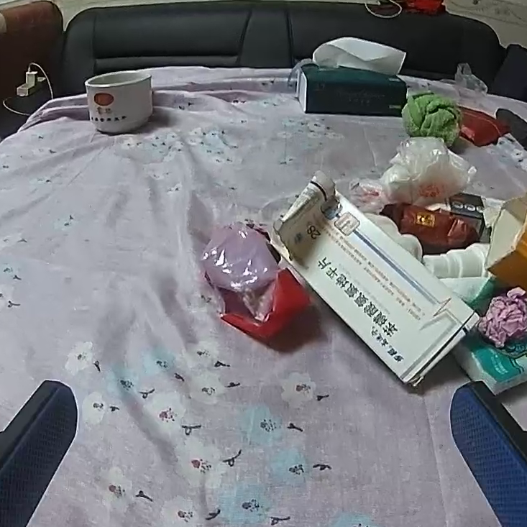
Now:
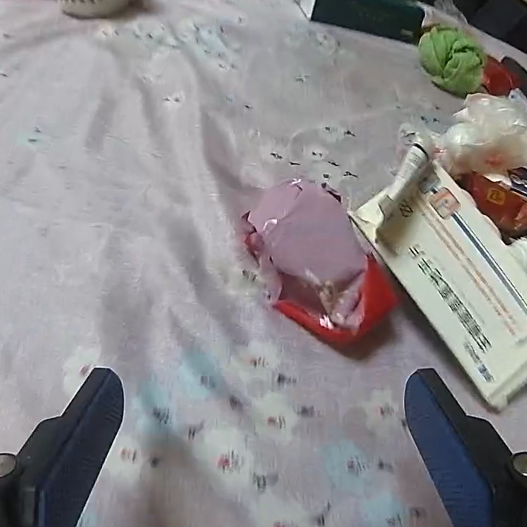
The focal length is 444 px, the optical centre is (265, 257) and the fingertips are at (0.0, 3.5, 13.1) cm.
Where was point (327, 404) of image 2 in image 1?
[251, 381]
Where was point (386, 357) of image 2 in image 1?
[310, 351]
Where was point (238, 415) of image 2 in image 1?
[179, 385]
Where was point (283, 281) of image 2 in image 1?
[224, 297]
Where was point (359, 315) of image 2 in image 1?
[272, 311]
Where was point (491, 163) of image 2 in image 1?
[429, 195]
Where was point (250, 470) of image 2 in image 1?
[181, 420]
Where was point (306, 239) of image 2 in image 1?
[231, 262]
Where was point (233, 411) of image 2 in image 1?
[176, 383]
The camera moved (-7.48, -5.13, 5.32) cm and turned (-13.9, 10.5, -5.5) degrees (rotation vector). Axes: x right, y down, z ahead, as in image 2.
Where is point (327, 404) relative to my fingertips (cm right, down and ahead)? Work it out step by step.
In image 1: (251, 381)
Lens distortion: small
Without the rotation = (251, 381) rotated by (13.9, -10.5, 5.5) degrees = (163, 266)
Shift in x = 163 - 327 = -164 px
Pixels from centre = 163 - 265 = -102 px
Depth = (focal length * move right - pixels from centre * move ahead) / shift = (444 * (-7.48) - (-102) * 5.32) / (-164) = (-3321.12 - (-542.64)) / (-164) = -2778.48 / (-164) = 16.9 cm
Right of the camera ~ 2.5 cm
Down from the camera ~ 5.9 cm
From the fingertips = (right, down, depth) - fingertips = (2.5, 5.9, 16.9) - (0.0, 3.5, 13.1) = (2.5, 2.4, 3.8) cm
Is that point where the fingertips would close? no
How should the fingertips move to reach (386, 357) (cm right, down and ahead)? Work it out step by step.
In image 1: (310, 351)
Lens distortion: small
Without the rotation = (310, 351) rotated by (13.9, -10.5, 5.5) degrees = (224, 242)
Shift in x = 224 - 386 = -162 px
Pixels from centre = 224 - 265 = -41 px
Depth = (focal length * move right - pixels from centre * move ahead) / shift = (444 * (-7.48) - (-41) * 5.32) / (-162) = (-3321.12 - (-218.12)) / (-162) = -3103 / (-162) = 19.2 cm
Right of the camera ~ 5.4 cm
Down from the camera ~ 4.5 cm
From the fingertips = (right, down, depth) - fingertips = (5.4, 4.5, 19.2) - (0.0, 3.5, 13.1) = (5.4, 1.0, 6.1) cm
Is that point where the fingertips would close? no
